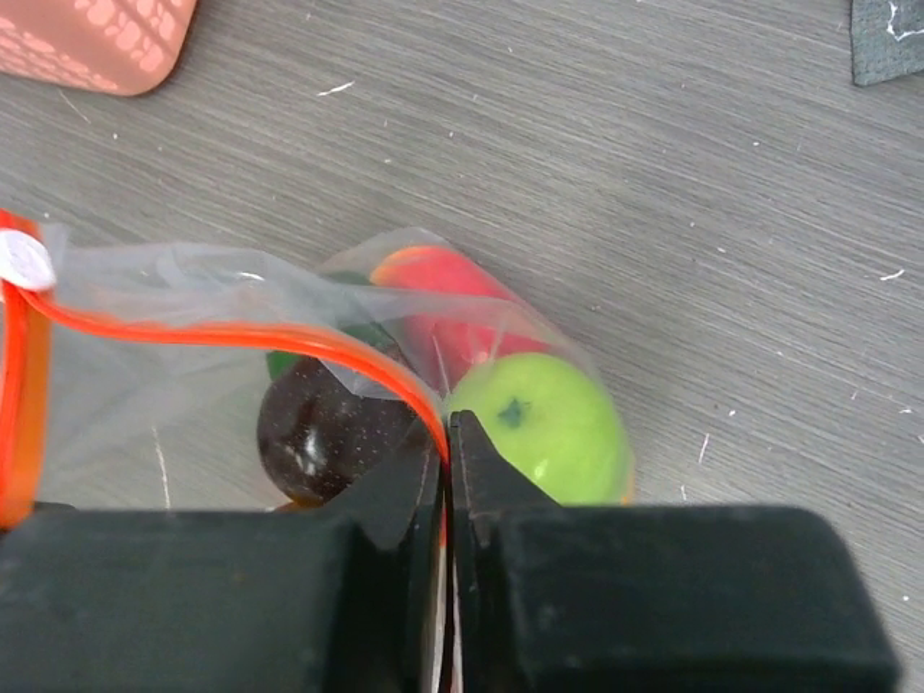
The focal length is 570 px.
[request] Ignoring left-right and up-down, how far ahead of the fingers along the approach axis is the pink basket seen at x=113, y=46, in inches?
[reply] 10 inches
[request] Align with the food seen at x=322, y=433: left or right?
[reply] left
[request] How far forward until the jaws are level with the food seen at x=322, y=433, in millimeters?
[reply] 20 millimeters
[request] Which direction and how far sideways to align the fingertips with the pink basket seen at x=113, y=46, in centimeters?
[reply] left 20 centimeters
